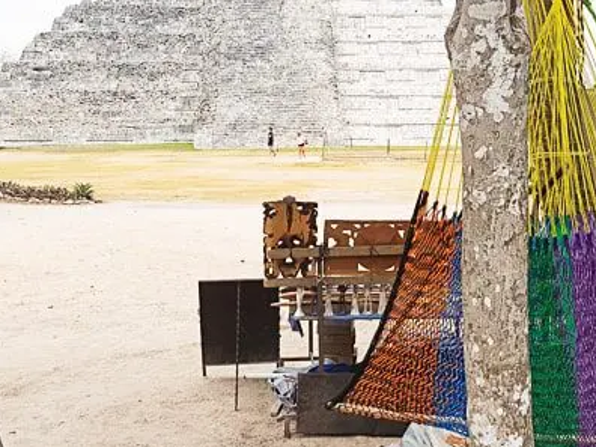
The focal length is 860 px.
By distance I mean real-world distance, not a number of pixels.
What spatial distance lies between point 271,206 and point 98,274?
11.8ft

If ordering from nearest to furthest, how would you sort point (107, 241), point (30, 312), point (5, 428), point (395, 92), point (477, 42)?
point (477, 42) < point (5, 428) < point (30, 312) < point (107, 241) < point (395, 92)

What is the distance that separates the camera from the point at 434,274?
96.8 inches

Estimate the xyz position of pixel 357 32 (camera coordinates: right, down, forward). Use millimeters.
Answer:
(1893, -6092, 26987)

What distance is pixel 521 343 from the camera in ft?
5.40

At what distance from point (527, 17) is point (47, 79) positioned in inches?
1033

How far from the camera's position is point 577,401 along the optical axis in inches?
89.9

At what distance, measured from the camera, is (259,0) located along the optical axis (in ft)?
93.3

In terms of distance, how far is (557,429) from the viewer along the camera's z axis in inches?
89.9

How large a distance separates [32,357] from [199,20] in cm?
2533

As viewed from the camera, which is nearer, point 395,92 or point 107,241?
point 107,241

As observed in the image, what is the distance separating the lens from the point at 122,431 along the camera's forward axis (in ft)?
11.8

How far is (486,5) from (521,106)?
0.20 metres

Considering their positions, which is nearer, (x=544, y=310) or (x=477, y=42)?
(x=477, y=42)

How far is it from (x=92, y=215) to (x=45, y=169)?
7.66 m

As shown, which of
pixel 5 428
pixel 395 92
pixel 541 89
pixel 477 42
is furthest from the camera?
pixel 395 92

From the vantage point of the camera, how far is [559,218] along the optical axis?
7.42 ft

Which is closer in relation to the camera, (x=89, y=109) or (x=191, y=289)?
(x=191, y=289)

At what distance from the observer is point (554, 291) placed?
2.28m

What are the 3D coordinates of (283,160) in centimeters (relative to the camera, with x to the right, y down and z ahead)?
(-29, -134, 1807)

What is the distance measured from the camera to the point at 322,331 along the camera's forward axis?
3.41 metres

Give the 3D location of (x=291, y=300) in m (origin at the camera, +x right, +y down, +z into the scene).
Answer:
(-0.03, 0.32, 3.62)

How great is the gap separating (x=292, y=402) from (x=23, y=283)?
11.8 feet
